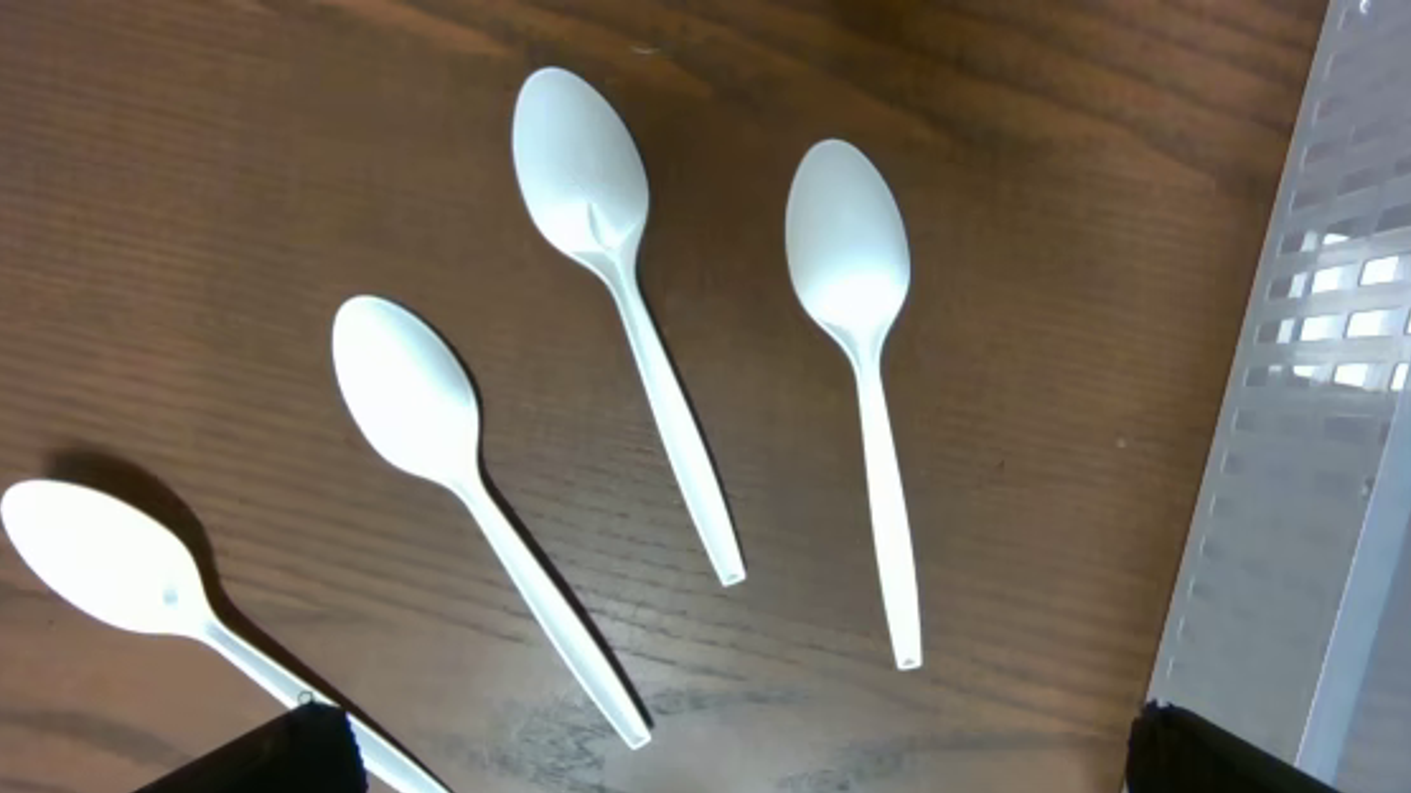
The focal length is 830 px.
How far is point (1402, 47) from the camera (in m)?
0.217
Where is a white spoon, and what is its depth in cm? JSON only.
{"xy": [842, 219], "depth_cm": 25.2}
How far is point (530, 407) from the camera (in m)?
0.262
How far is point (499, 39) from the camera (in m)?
0.249
